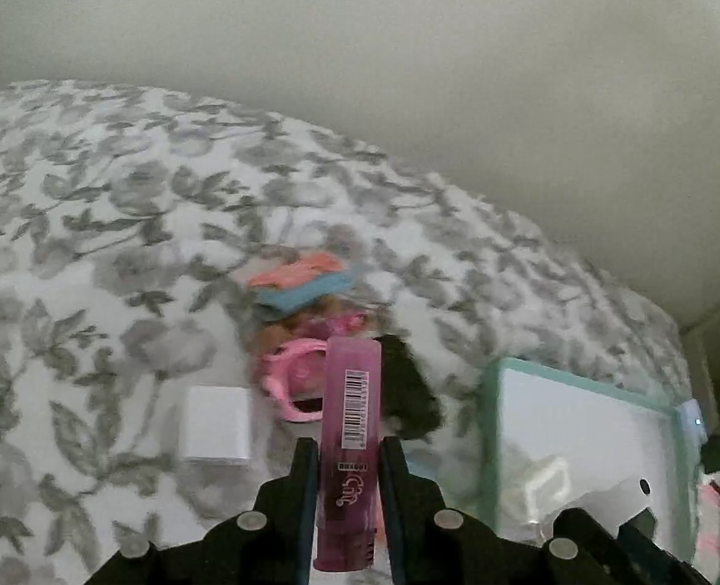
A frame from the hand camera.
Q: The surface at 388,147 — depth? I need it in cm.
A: 48.5 cm
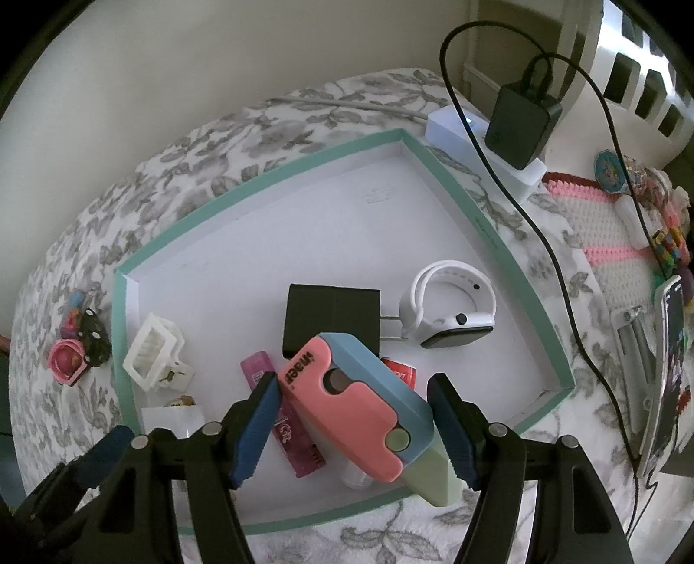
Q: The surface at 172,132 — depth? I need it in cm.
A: 30.6 cm
